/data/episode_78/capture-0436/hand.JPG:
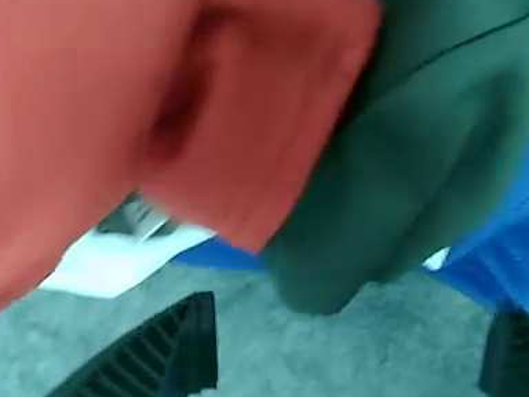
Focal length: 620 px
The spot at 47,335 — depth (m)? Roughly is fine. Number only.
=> 0.26
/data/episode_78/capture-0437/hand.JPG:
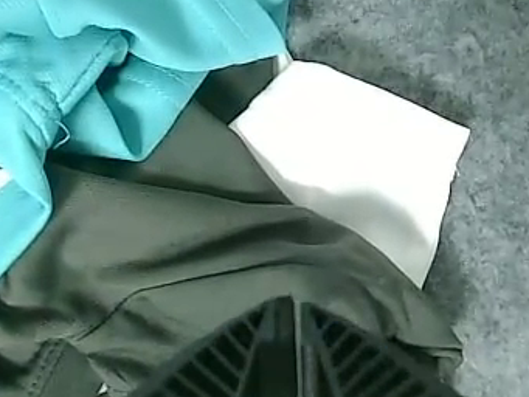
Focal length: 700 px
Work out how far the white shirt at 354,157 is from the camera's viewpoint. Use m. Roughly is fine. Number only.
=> 0.24
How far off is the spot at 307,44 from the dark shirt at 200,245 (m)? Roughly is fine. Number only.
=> 0.09
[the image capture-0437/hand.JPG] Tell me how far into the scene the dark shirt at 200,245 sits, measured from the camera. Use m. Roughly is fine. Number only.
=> 0.23
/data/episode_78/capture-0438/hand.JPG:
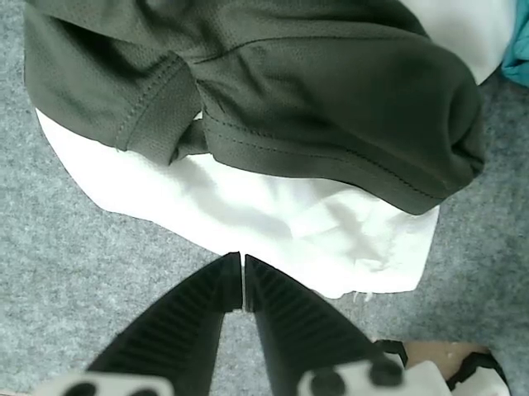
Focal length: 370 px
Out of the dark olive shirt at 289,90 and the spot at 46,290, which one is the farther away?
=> spot at 46,290
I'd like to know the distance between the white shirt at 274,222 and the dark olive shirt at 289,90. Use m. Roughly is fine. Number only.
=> 0.06
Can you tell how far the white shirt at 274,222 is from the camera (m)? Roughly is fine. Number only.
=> 0.17
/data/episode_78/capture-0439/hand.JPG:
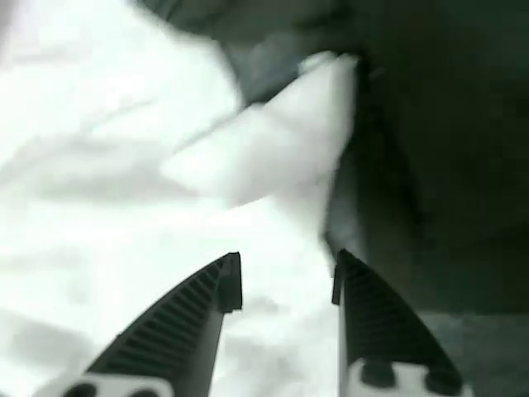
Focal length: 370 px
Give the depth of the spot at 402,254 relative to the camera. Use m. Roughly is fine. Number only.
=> 0.16
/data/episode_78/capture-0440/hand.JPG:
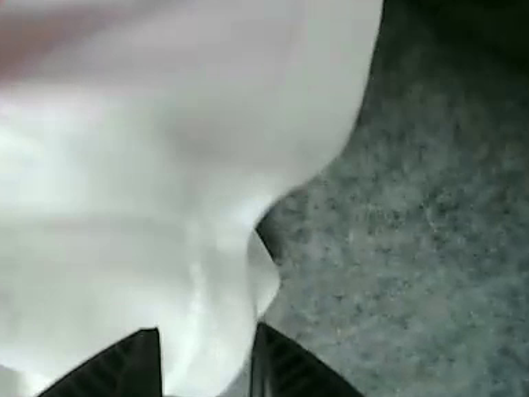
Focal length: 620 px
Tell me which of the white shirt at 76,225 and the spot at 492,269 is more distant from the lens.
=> spot at 492,269
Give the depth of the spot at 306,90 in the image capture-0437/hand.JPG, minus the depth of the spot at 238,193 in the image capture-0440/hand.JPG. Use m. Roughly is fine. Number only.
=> 0.08
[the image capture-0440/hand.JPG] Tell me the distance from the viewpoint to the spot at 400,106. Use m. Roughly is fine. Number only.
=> 0.18
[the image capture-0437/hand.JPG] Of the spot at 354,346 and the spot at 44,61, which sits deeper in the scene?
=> spot at 44,61
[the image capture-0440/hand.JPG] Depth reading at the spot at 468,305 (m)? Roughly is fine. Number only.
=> 0.20
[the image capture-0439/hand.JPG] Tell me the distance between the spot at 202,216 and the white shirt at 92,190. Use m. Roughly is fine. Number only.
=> 0.06
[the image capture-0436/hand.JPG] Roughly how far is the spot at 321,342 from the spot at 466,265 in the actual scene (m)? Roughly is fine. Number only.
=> 0.06
